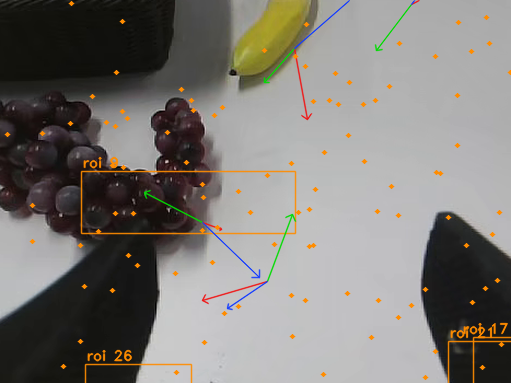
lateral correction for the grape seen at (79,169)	left
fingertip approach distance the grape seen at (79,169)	21.2 cm
